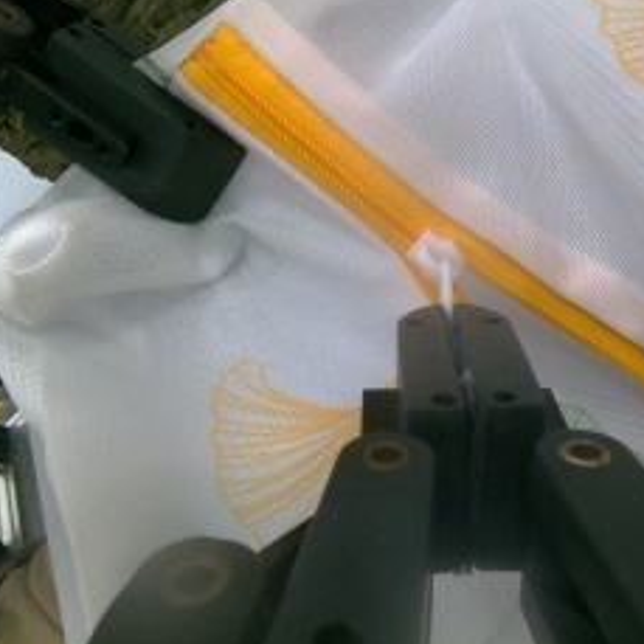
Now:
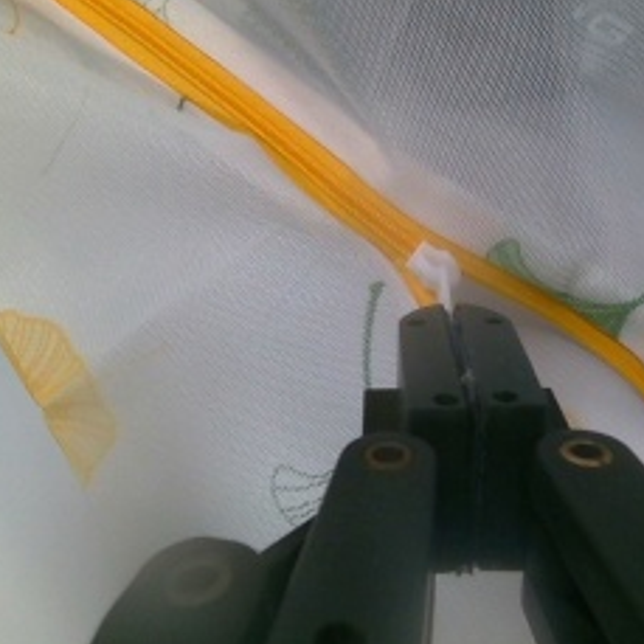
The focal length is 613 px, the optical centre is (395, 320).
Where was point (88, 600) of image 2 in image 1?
out of view
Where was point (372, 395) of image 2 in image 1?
on the gripper
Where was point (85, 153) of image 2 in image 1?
hidden
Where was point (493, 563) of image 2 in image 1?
on the gripper
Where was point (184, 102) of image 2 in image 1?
hidden
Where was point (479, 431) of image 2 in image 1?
on the gripper
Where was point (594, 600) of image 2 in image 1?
on the gripper
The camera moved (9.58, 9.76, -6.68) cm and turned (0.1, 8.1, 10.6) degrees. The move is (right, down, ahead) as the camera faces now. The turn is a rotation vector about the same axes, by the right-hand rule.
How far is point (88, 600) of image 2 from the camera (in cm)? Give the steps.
In image 1: out of view, so can't triangulate
Depth by eye ~ 17.0 cm
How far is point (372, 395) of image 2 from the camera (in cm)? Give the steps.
In image 1: it moves with the camera, so can't triangulate
Depth by eye ~ 9.2 cm
